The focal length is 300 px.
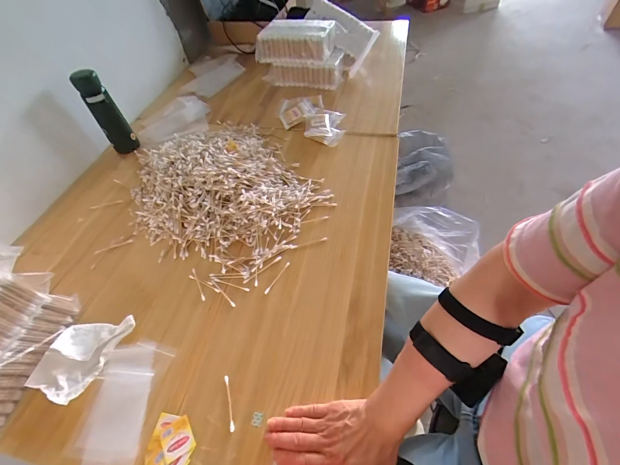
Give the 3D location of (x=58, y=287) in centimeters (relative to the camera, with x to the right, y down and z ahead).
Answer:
(-49.9, 10.8, 58.4)

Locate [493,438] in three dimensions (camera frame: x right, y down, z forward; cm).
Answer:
(18.9, 21.2, 30.8)

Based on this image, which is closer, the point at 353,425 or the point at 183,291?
the point at 353,425

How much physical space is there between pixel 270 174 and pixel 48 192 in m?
0.591

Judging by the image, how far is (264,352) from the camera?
47.5cm

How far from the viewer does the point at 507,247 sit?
29.9 cm

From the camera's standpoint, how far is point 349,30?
96.2 cm

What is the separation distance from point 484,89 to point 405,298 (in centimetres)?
168.3

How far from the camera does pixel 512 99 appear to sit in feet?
5.005

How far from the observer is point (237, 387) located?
449 millimetres

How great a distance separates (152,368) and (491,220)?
129.7 cm

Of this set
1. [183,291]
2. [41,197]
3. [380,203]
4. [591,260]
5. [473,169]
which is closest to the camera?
[591,260]

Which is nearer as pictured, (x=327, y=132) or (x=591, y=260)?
(x=591, y=260)

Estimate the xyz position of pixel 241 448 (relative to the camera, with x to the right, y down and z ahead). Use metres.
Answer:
(-0.094, 0.294, 0.403)

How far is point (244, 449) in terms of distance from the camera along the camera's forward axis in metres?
0.402

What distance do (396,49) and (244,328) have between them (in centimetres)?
120.3

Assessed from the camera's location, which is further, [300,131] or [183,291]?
[300,131]

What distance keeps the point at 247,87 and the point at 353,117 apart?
37.2cm

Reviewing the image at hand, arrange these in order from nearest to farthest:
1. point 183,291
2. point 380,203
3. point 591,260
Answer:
1. point 591,260
2. point 183,291
3. point 380,203

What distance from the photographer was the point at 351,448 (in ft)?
1.187

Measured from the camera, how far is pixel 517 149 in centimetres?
139.9

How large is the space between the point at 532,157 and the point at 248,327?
151.5 centimetres

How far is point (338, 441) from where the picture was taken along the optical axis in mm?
372
